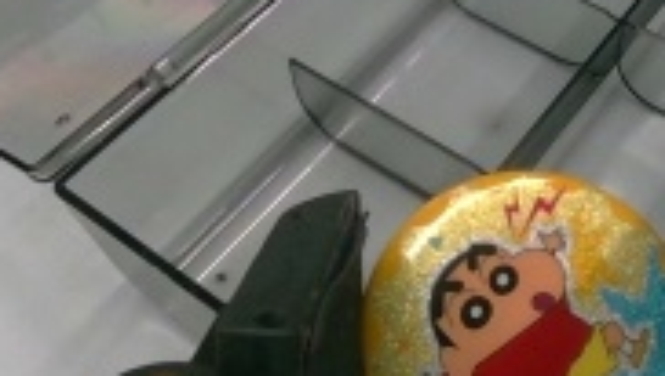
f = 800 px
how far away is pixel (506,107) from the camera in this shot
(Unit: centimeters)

20.8 cm from the camera.

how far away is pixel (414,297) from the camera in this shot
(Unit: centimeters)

8.9 cm from the camera.

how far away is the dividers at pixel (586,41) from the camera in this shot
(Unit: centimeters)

20.1 cm from the camera.

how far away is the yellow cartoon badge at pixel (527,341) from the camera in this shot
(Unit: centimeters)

8.5 cm from the camera.

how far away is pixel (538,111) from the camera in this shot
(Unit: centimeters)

20.6 cm from the camera.

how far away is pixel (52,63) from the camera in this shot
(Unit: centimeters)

23.4 cm from the camera.

